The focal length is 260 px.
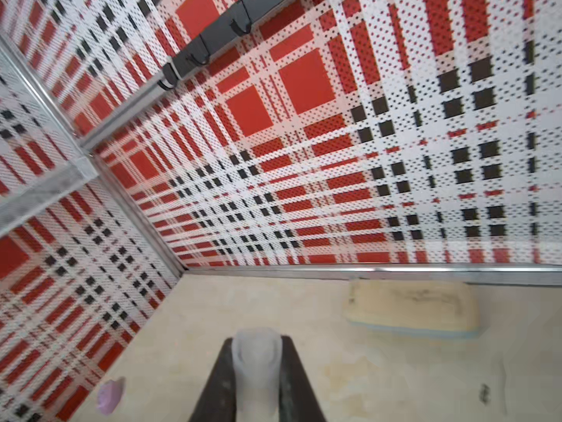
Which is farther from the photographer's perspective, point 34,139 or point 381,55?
point 34,139

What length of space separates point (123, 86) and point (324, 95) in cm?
42.2

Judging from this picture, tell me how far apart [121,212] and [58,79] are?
13.82 inches

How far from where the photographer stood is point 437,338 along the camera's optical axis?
0.37 m

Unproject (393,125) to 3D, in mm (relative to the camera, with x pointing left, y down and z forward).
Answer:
(-161, -117, 394)

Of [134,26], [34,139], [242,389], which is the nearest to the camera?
[242,389]

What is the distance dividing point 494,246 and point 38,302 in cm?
93.7

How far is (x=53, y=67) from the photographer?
561mm

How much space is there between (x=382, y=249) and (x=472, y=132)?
249 millimetres

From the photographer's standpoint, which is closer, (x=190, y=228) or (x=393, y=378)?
(x=393, y=378)

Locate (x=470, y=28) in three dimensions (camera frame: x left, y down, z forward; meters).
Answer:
(-0.206, -0.187, 0.302)

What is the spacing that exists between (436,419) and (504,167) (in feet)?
1.02

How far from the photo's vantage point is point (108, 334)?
0.68 meters

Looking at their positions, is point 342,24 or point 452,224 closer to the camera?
point 342,24

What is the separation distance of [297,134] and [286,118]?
32 mm

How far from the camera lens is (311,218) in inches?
22.25

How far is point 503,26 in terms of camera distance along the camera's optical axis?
293mm

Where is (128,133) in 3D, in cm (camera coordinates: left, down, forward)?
(37.3, -17.6, 59.7)

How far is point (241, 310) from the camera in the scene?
57.7 centimetres

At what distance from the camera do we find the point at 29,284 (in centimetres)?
55.6

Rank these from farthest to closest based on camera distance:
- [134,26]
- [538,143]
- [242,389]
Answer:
[134,26], [538,143], [242,389]

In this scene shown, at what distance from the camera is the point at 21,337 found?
1.757ft

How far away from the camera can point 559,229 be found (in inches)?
15.82
